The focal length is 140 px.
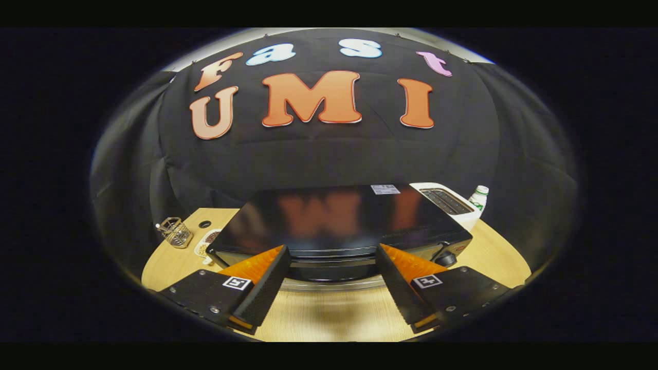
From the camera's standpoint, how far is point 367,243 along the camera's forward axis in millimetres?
160

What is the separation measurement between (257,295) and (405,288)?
10.3cm

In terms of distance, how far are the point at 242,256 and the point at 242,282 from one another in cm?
10.7

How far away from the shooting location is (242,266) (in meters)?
0.096

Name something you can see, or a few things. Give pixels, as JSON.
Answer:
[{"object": "bottle", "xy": [479, 197]}, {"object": "bench", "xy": [329, 318]}, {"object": "knob", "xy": [444, 258]}]

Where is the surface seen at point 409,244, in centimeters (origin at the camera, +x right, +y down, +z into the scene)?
(13.3, 6.5, 13.8)

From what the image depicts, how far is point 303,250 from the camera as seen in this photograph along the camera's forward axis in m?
0.165

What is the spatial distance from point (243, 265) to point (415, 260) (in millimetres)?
160

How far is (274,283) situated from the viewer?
0.309 feet

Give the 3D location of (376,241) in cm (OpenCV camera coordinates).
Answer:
(8.5, 5.9, 16.1)

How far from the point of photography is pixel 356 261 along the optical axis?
14.5 centimetres

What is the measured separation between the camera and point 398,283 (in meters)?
0.072

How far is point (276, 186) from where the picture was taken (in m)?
0.679

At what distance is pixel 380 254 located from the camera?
0.406ft
